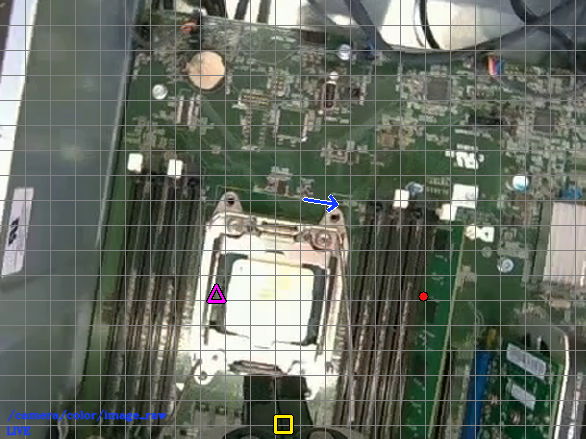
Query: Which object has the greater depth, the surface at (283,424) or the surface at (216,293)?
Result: surface at (216,293)
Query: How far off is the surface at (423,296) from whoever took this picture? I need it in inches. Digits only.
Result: 11.8
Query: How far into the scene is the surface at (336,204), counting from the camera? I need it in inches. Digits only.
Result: 12.0
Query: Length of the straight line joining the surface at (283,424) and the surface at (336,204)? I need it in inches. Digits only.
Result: 7.3
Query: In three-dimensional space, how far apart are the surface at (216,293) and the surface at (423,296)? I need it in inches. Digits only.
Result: 4.2
